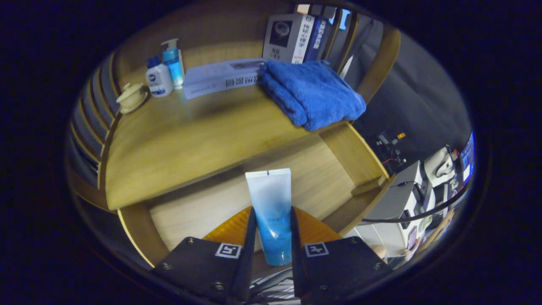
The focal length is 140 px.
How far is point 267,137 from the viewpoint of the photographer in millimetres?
195

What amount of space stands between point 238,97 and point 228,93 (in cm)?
2.8

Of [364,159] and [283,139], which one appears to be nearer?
[283,139]

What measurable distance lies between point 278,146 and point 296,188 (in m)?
0.133

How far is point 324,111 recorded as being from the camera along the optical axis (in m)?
0.182

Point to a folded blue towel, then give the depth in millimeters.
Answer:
[311, 93], 177 millimeters

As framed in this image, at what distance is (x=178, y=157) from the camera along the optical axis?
15.6 centimetres

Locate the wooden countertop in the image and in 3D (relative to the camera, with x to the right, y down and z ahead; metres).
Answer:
[178,140], at (-0.142, -0.031, 0.170)

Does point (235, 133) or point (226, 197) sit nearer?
point (235, 133)

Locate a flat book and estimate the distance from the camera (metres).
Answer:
(222, 76), 0.225 metres

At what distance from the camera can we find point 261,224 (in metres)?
0.124

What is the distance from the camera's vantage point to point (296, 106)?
7.36 inches

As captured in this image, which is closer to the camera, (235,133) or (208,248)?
(208,248)

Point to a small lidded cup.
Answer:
[132,97]

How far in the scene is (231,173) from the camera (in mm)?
269

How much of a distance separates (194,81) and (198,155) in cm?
19.4

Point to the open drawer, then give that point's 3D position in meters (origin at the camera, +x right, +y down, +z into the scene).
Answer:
(203, 207), at (-0.133, 0.108, 0.224)

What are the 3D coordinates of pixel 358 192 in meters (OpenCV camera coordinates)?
(0.196, 0.091, 0.266)

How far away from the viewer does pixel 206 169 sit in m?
0.156

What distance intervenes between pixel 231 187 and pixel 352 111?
0.275 metres

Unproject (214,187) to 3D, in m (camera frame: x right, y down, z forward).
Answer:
(-0.116, 0.065, 0.247)

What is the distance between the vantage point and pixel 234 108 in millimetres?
218

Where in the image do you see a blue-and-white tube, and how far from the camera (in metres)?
(271, 212), 0.124 metres
